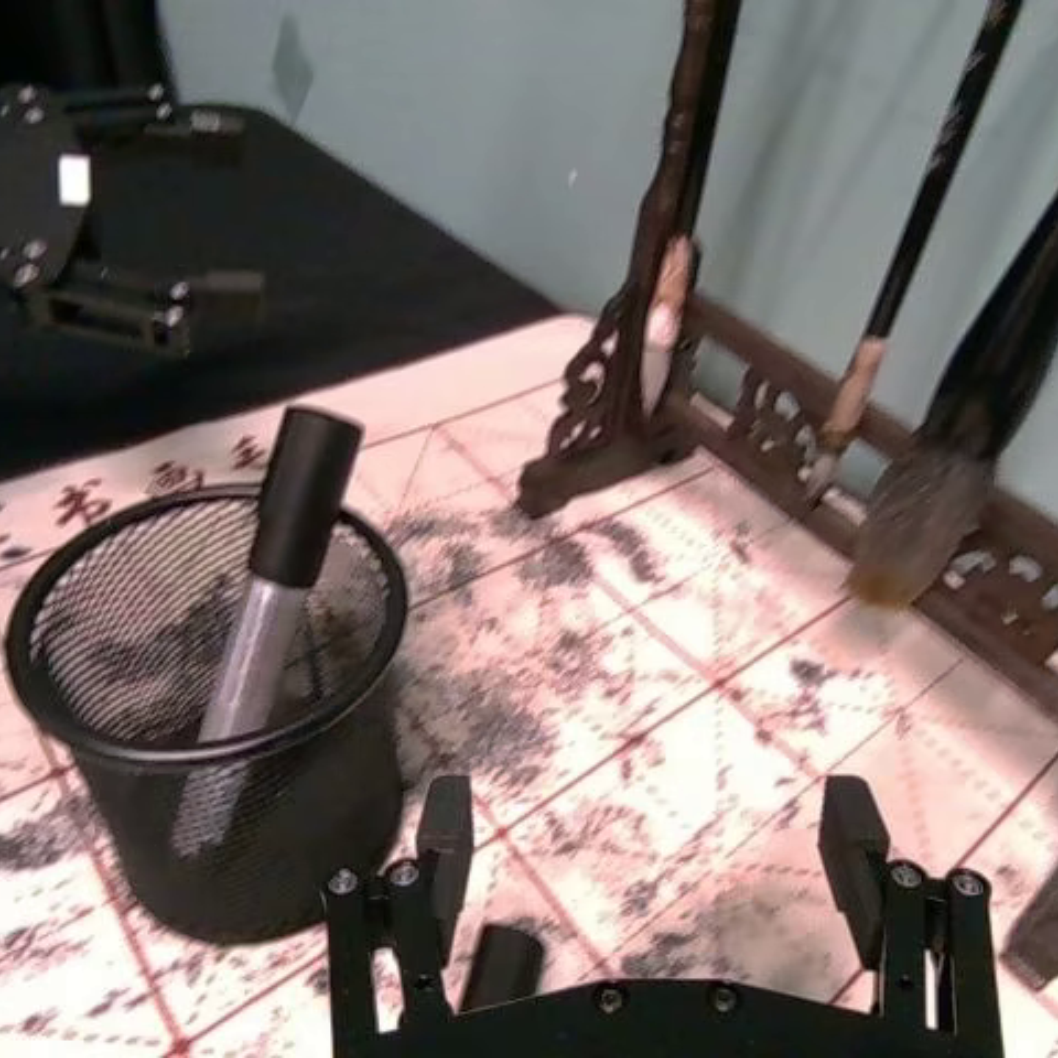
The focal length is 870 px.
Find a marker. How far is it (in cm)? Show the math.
Location: (497, 966)
Opposite edges: (472, 962), (541, 979)
Span in pixels = √((541 - 472)² + (979 - 962)²) = 71 px
Actual span ≈ 1.9 cm
Depth = focal length × actual span / span in pixels = 870 × 1.9 / 71 = 23.3 cm
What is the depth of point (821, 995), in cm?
24.9
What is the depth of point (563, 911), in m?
0.257
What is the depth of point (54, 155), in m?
0.285
